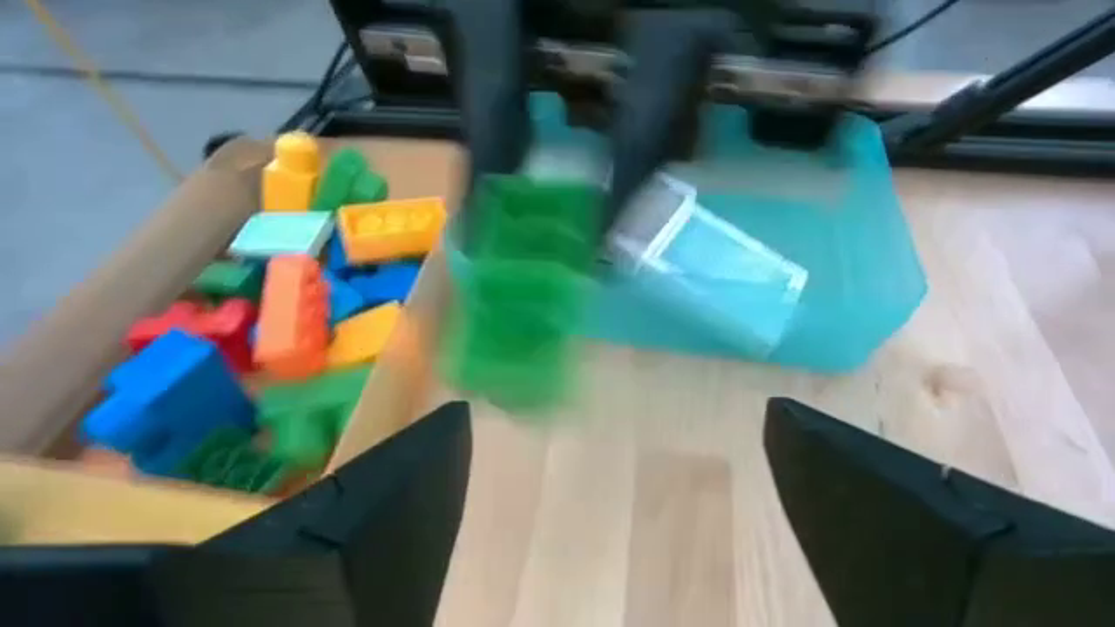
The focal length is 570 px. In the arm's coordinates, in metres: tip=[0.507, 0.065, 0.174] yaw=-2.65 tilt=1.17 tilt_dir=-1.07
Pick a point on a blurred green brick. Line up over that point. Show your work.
Blurred green brick: at (520, 288)
Where the gripper would land: below the picture
Error right in the picture ≈ -0.019 m
Error up in the picture ≈ 0.032 m
Picture right, in the arm's axes = (cos(yaw), sin(yaw)) = (cos(-2.65), sin(-2.65)) = (-0.882, -0.472)
Picture up, in the arm's axes = (-sin(yaw), cos(yaw)) = (0.472, -0.882)
Move = error right × picture right + error up × picture up = -0.019 × (-0.882, -0.472) + 0.032 × (0.472, -0.882) = (0.032, -0.019) m
Goal = tip + move = (0.507, 0.065) + (0.032, -0.019) = (0.539, 0.046) m
Distance to move = √(0.032² + (-0.019)²) = 0.037 m
Lined up already (within 0.02 m)? 0.037 ≥ 0.02, so no
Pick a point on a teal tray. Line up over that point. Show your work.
Teal tray: at (837, 262)
Where the gripper would land: below the picture
Error right in the picture ≈ 0.169 m
Error up in the picture ≈ 0.231 m
Picture right, in the arm's axes = (cos(yaw), sin(yaw)) = (cos(-2.65), sin(-2.65)) = (-0.882, -0.472)
Picture up, in the arm's axes = (-sin(yaw), cos(yaw)) = (0.472, -0.882)
Move = error right × picture right + error up × picture up = 0.169 × (-0.882, -0.472) + 0.231 × (0.472, -0.882) = (-0.040, -0.284) m
Goal = tip + move = (0.507, 0.065) + (-0.040, -0.284) = (0.467, -0.219) m
Distance to move = √((-0.040)² + (-0.284)²) = 0.287 m
Lined up already (within 0.02 m)? 0.287 ≥ 0.02, so no
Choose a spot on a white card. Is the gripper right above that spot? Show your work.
White card: at (706, 262)
Where the gripper would land: below the picture
Error right in the picture ≈ 0.071 m
Error up in the picture ≈ 0.197 m
Picture right, in the arm's axes = (cos(yaw), sin(yaw)) = (cos(-2.65), sin(-2.65)) = (-0.882, -0.472)
Picture up, in the arm's axes = (-sin(yaw), cos(yaw)) = (0.472, -0.882)
Move = error right × picture right + error up × picture up = 0.071 × (-0.882, -0.472) + 0.197 × (0.472, -0.882) = (0.030, -0.207) m
Goal = tip + move = (0.507, 0.065) + (0.030, -0.207) = (0.537, -0.142) m
Distance to move = √(0.030² + (-0.207)²) = 0.209 m
Lined up (within 0.02 m)? 0.209 ≥ 0.02, so no
